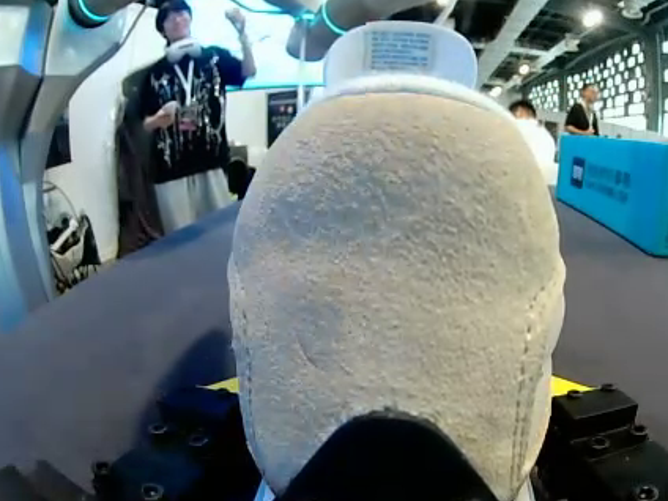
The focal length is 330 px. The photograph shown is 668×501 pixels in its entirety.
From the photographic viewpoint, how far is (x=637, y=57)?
362.8cm

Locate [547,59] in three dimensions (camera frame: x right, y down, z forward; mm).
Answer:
(4747, -4594, 5611)

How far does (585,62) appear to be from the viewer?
5.065 metres

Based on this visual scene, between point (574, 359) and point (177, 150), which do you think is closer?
point (574, 359)

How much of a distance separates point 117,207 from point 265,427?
320.9cm

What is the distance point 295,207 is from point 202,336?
17.0 cm

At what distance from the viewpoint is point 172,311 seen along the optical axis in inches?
9.11

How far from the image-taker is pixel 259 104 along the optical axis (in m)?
4.078

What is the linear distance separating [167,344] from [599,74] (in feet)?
27.715

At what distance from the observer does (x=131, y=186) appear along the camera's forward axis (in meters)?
2.444

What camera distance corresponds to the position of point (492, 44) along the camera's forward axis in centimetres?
581.6

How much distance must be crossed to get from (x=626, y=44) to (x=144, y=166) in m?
8.364

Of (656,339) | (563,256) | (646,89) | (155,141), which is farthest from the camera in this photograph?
(646,89)

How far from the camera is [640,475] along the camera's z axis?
0.031 meters

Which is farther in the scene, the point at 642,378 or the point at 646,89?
the point at 646,89

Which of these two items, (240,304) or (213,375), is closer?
(240,304)

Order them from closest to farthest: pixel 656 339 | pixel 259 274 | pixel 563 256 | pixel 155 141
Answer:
pixel 259 274, pixel 656 339, pixel 563 256, pixel 155 141

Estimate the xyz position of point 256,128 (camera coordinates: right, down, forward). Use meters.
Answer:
(-1.062, -1.557, 4.037)

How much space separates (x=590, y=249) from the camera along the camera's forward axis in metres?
0.300

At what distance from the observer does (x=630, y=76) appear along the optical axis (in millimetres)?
3970

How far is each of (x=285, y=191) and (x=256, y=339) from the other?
0.099ft

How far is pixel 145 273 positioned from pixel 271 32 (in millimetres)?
1856

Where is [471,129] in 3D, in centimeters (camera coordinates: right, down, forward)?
(2.6, -2.3, 5.6)
